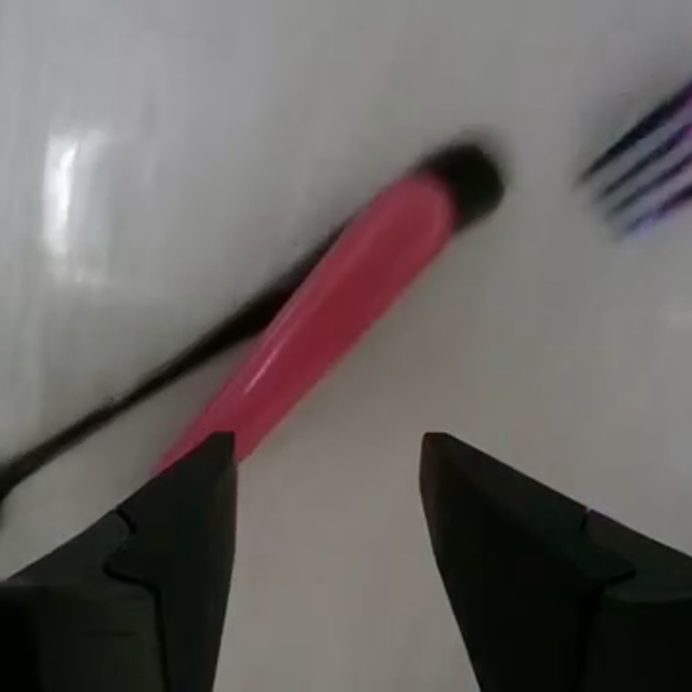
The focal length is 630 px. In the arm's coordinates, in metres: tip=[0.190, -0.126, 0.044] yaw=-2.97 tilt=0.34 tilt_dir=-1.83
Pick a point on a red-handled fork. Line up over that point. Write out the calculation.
Red-handled fork: at (314, 316)
Going straight down, the gripper lands at: (274, 411)
Gap right in the image ≈ 0.011 m
Gap up in the image ≈ 0.027 m
Image right, in the arm's axes = (cos(yaw), sin(yaw)) = (cos(-2.97), sin(-2.97)) = (-0.985, -0.171)
Image up, in the arm's axes = (-sin(yaw), cos(yaw)) = (0.171, -0.985)
Move = gap right × image right + gap up × image up = 0.011 × (-0.985, -0.171) + 0.027 × (0.171, -0.985) = (-0.006, -0.028) m
Target = tip + move = (0.190, -0.126) + (-0.006, -0.028) = (0.184, -0.154) m
Distance to move = √((-0.006)² + (-0.028)²) = 0.029 m
Already lined up (within 0.02 m)? 0.029 ≥ 0.02, so no
